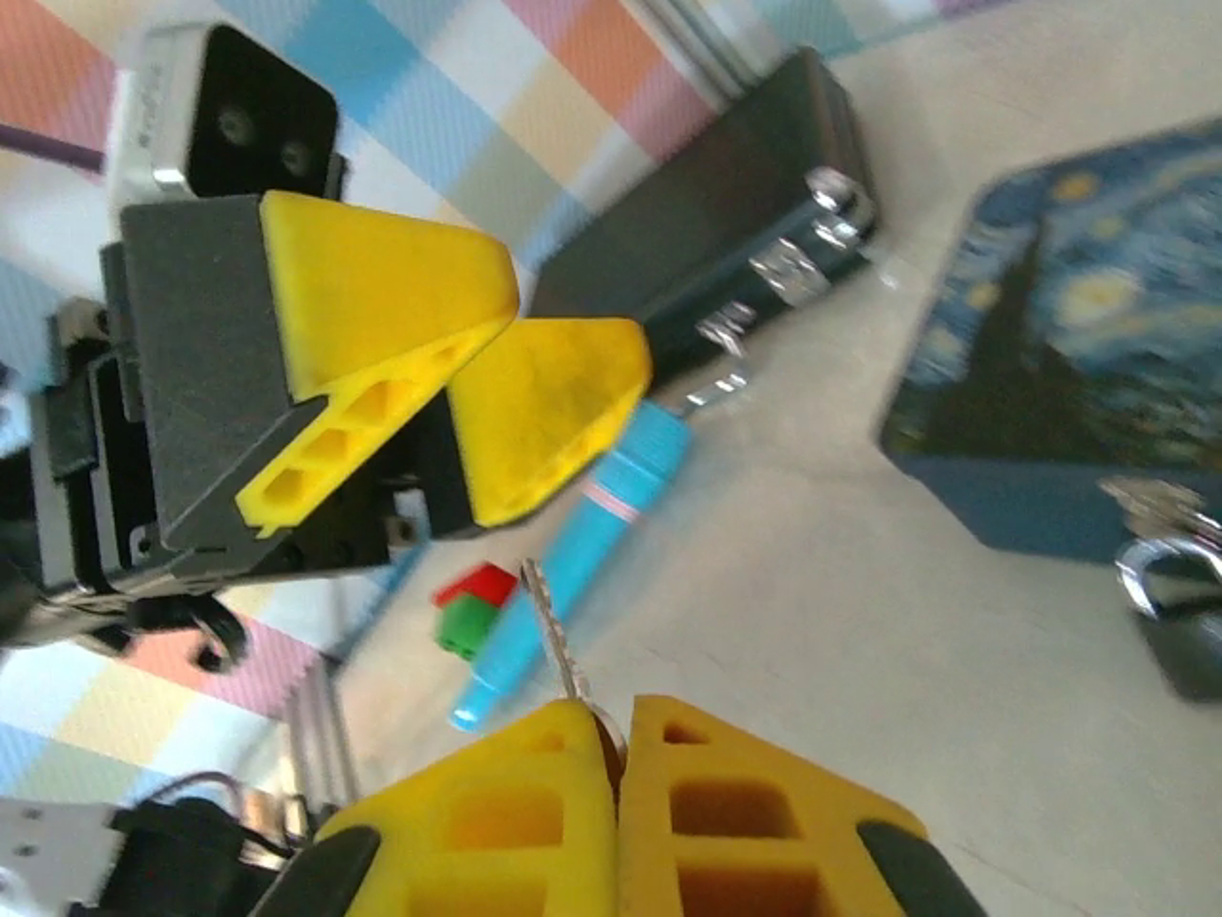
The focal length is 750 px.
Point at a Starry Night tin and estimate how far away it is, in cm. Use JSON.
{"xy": [1079, 363], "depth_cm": 22.1}
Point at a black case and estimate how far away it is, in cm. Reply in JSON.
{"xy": [718, 201], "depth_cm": 48.7}
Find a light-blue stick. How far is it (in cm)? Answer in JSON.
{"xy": [585, 547], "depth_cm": 45.8}
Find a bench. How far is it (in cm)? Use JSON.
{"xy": [858, 572], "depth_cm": 33.3}
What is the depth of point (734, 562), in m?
0.393
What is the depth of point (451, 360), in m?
0.125
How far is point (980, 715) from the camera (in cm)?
26.2
